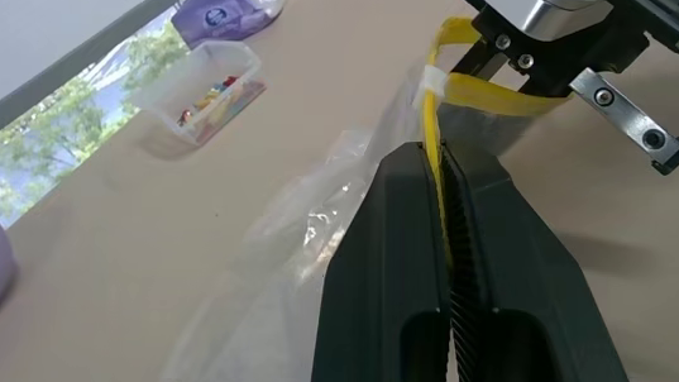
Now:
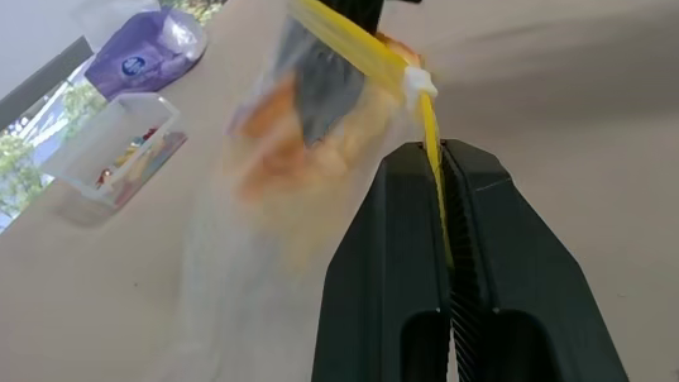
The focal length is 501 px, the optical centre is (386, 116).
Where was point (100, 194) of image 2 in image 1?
[184, 130]
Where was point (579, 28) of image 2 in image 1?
out of view
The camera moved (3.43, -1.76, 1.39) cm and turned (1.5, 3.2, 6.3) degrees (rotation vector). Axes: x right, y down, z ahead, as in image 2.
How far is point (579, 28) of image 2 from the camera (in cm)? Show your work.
Match in image 1: out of view, so can't triangulate
Depth by eye ~ 22.2 cm
